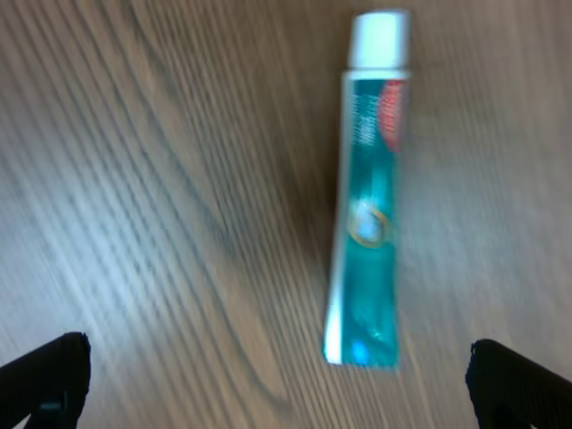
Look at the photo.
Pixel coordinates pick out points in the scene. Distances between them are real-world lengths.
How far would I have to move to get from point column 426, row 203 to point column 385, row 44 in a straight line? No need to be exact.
The 3D distance between point column 426, row 203 and point column 385, row 44 comes to 7 centimetres.
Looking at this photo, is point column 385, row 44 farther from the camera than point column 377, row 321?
No.
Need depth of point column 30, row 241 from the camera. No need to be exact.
In camera coordinates, point column 30, row 241 has a depth of 18 centimetres.
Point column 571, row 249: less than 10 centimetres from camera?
No.
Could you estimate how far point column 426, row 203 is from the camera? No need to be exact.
From the lens, point column 426, row 203 is about 17 centimetres away.
